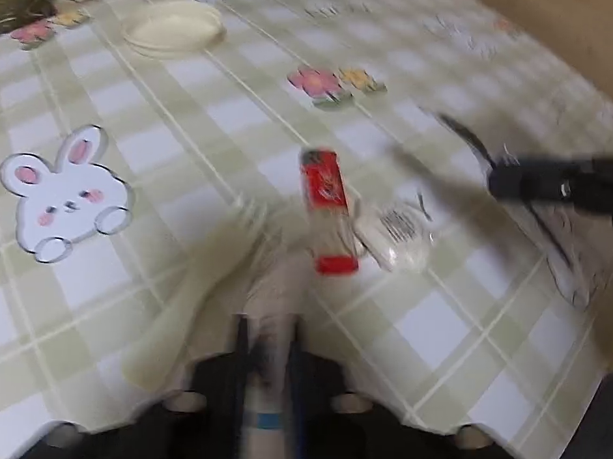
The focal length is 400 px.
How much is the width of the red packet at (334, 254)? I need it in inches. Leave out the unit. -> 0.9
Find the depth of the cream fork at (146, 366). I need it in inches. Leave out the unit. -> 6.5
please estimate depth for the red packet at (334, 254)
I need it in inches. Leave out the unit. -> 8.0
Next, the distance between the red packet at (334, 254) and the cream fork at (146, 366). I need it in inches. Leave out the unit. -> 4.2
